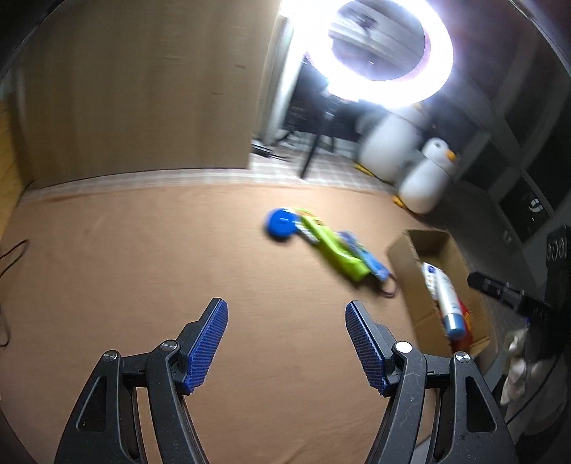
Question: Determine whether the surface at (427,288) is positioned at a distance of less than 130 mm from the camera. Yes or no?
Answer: no

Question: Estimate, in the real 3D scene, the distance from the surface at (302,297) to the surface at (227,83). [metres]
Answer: 0.350

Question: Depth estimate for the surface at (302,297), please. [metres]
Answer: 0.282

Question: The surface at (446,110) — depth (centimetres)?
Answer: 38.1

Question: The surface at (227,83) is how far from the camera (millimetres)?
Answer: 278

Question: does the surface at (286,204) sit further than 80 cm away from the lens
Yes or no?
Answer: no

